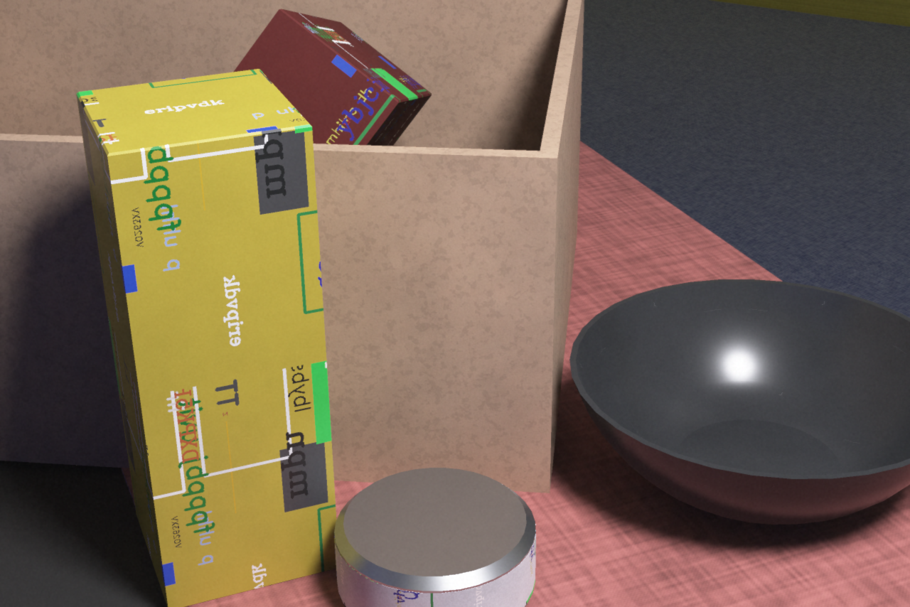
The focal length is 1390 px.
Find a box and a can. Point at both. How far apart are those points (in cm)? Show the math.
Box: pixel (216, 327), depth ≈ 54.0 cm
Can: pixel (436, 542), depth ≈ 57.2 cm
Offset across the image ≈ 12.3 cm
Depth offset = 57.2 - 54.0 = 3.2 cm
Straight-line distance = √(offset across the image² + depth offset²) = √(12.3² + 3.2²) = 12.7 cm
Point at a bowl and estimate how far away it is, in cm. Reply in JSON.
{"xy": [753, 396], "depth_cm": 72.1}
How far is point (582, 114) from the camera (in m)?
3.059
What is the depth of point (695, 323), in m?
0.730
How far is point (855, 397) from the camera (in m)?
0.701
